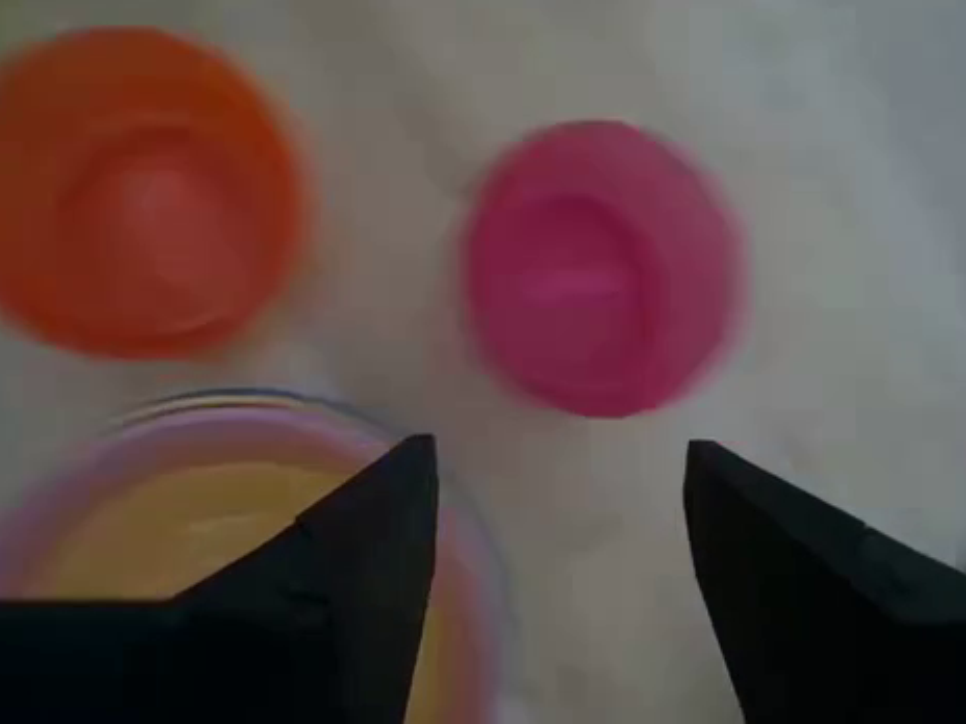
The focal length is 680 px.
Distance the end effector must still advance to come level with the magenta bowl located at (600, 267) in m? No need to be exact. 0.21 m.
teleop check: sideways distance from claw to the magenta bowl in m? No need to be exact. 0.04 m to the right.
